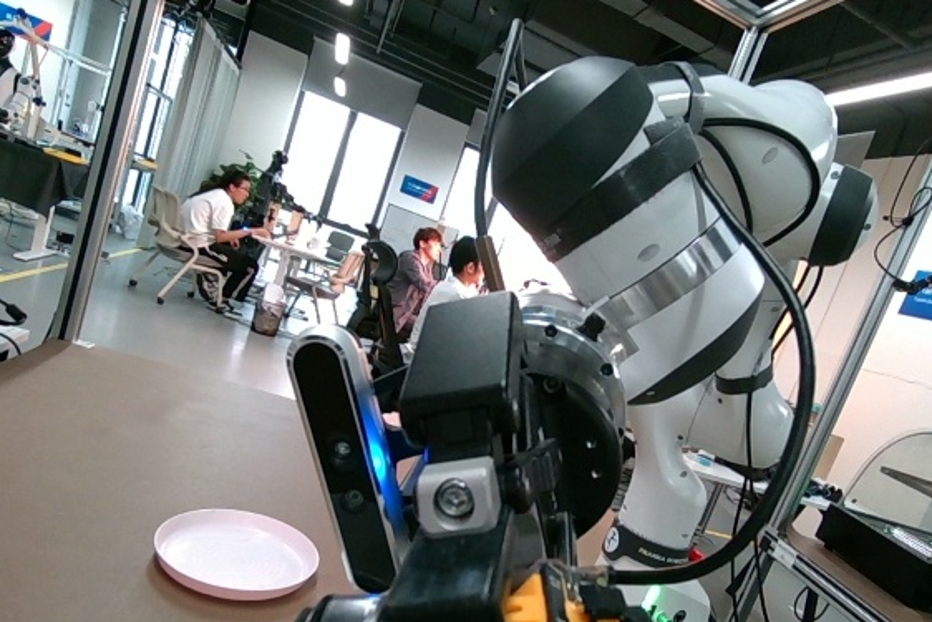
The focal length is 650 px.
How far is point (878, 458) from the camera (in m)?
1.878
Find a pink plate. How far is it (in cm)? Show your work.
Pixel: (231, 554)
Edges: (156, 554), (317, 554)
Size in pixels = 317 - 156 = 161 px
True size ~ 18.0 cm
Depth = focal length * true size / size in pixels = 650 * 18.0 / 161 = 72.7 cm
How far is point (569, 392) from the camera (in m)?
0.242
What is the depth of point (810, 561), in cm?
175.7
